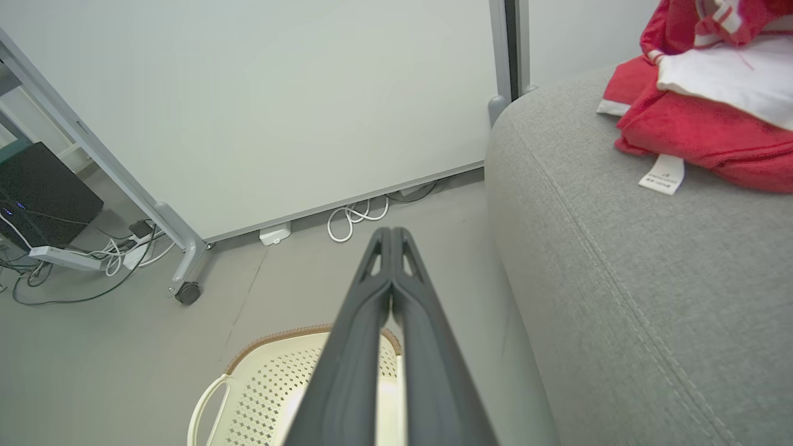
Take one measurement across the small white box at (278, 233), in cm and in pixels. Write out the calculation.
True span ≈ 9.7 cm
Edge pixels: (260, 239), (290, 230)
Span in pixels = √((290 - 260)² + (239 - 230)²) = 31 px
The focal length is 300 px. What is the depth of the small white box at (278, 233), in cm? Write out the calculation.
Distance = focal length × true span / span in pixels = 300 × 9.7 / 31 = 93.9 cm
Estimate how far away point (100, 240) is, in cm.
146.1
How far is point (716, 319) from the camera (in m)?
0.16
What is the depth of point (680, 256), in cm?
18.5
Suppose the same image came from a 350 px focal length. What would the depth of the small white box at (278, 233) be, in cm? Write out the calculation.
Distance = focal length × true span / span in pixels = 350 × 9.7 / 31 = 109.5 cm
